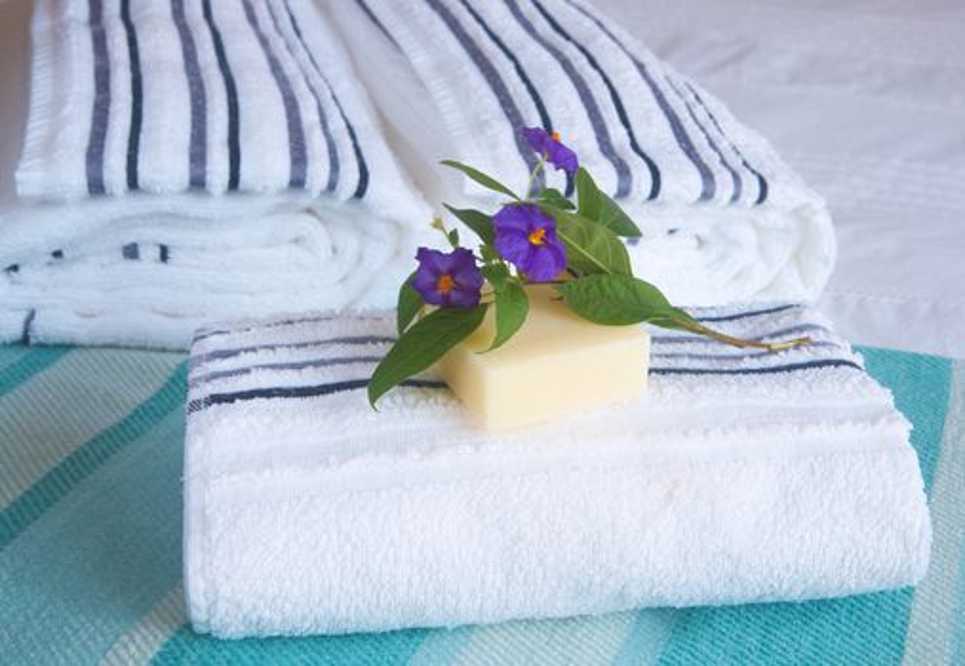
the flower bouquet near 528,261 z-depth:
796 mm.
larger of pair the folded towel near 533,489 and the yellow soap near 547,366:
The folded towel.
depth reading for the yellow soap near 547,366:
797 mm.
depth to the folded towel near 533,489:
792 mm.
